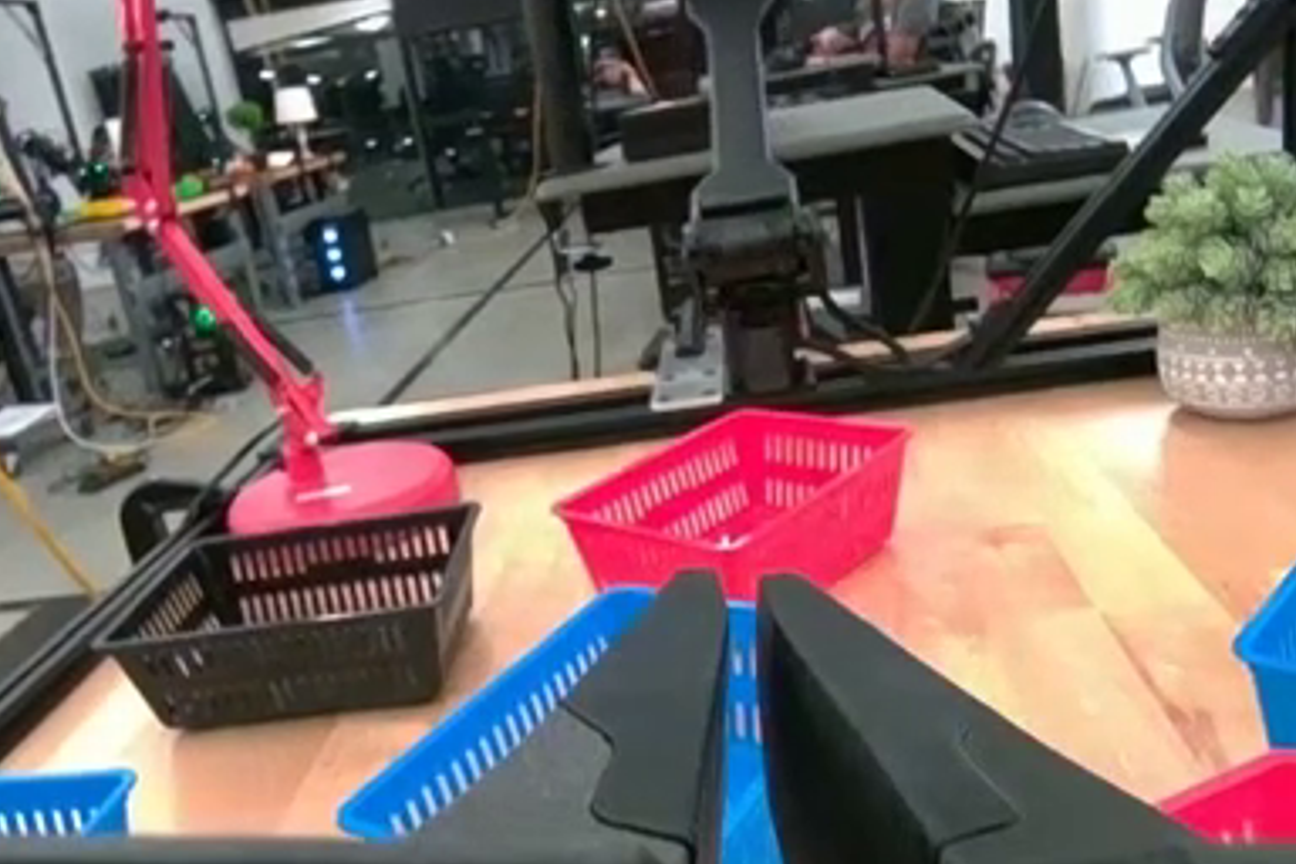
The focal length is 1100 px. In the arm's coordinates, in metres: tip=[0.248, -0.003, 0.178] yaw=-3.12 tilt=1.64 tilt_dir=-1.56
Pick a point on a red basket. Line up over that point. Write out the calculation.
Red basket: pixel (1284, 801)
Where the gripper would land: below the image
Error right in the image ≈ 0.130 m
Error up in the image ≈ 0.133 m
Image right, in the arm's axes = (cos(yaw), sin(yaw)) = (cos(-3.12), sin(-3.12)) = (-1.000, -0.022)
Image up, in the arm's axes = (-sin(yaw), cos(yaw)) = (0.022, -1.000)
Move = error right · image right + error up · image up = 0.130 · (-1.000, -0.022) + 0.133 · (0.022, -1.000) = (-0.127, -0.136) m
Target = tip + move = (0.248, -0.003) + (-0.127, -0.136) = (0.121, -0.139) m
Length of the move = √((-0.127)² + (-0.136)²) = 0.186 m
Lined up before moving (within 0.02 m)? 0.186 ≥ 0.02, so no
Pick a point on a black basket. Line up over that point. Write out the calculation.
Black basket: pixel (221, 636)
Where the gripper would land: below the image
Error right in the image ≈ -0.207 m
Error up in the image ≈ 0.317 m
Image right, in the arm's axes = (cos(yaw), sin(yaw)) = (cos(-3.12), sin(-3.12)) = (-1.000, -0.022)
Image up, in the arm's axes = (-sin(yaw), cos(yaw)) = (0.022, -1.000)
Move = error right · image right + error up · image up = -0.207 · (-1.000, -0.022) + 0.317 · (0.022, -1.000) = (0.214, -0.312) m
Target = tip + move = (0.248, -0.003) + (0.214, -0.312) = (0.462, -0.315) m
Length of the move = √(0.214² + (-0.312)²) = 0.378 m
Lined up before moving (within 0.02 m)? 0.378 ≥ 0.02, so no
